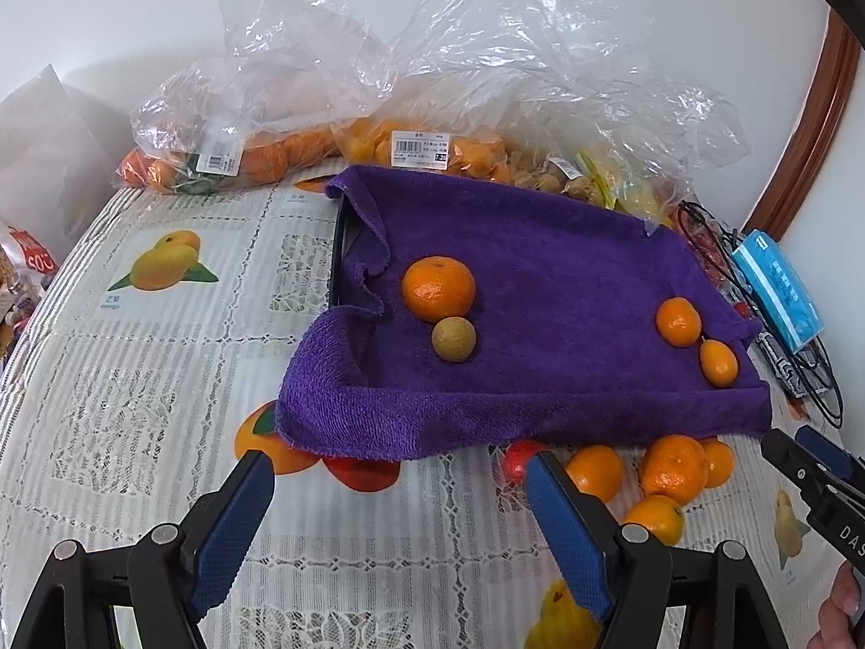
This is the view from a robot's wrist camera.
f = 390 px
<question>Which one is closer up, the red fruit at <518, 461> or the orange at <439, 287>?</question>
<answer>red fruit</answer>
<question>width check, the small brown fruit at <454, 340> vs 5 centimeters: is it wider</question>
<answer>No</answer>
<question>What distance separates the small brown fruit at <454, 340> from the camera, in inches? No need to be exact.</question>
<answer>8</answer>
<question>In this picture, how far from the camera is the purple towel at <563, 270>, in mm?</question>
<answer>285</answer>
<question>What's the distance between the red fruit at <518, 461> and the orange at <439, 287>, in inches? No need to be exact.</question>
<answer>4</answer>
